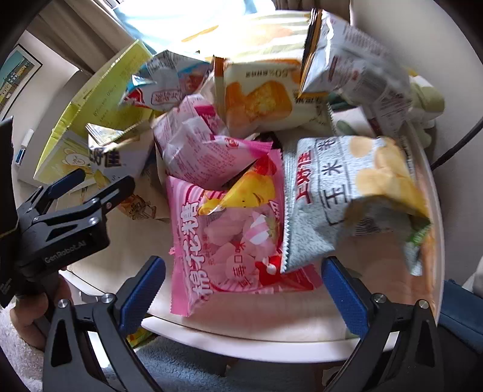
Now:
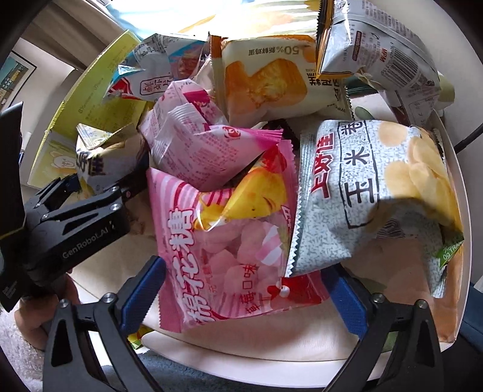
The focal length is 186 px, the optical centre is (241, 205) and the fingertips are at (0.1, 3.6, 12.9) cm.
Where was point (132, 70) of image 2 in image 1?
[145, 82]
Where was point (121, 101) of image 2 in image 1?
[132, 107]
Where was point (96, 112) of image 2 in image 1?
[108, 116]
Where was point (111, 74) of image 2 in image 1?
[123, 82]
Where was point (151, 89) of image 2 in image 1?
[161, 100]
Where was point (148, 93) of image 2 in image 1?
[158, 104]
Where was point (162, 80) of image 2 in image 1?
[171, 93]
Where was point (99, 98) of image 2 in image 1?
[112, 104]
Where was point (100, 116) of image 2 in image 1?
[113, 119]
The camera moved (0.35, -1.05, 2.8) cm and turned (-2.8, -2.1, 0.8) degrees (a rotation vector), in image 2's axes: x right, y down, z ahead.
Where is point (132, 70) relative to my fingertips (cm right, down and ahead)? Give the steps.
Match in image 1: (145, 82)
Lens distortion: too large to triangulate
Depth by eye ~ 11.2 cm
Right of the camera ~ -10.0 cm
Down from the camera ~ -12.3 cm
From the fingertips = (right, down, depth) - fingertips = (-10.0, -12.3, 11.2) - (0.1, 3.6, 12.9) = (-10.1, -15.9, -1.7) cm
Would closing now pinch that exact spot? no
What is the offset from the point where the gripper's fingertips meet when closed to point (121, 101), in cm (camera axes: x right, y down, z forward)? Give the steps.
Match in image 1: (132, 107)
Lens distortion: too large to triangulate
Depth by eye ~ 18.4 cm
Right of the camera ~ -16.6 cm
Down from the camera ~ -14.3 cm
From the fingertips = (right, down, depth) - fingertips = (-16.6, -14.3, 18.4) - (0.1, 3.6, 12.9) = (-16.7, -17.9, 5.5) cm
Would closing now pinch that exact spot? no
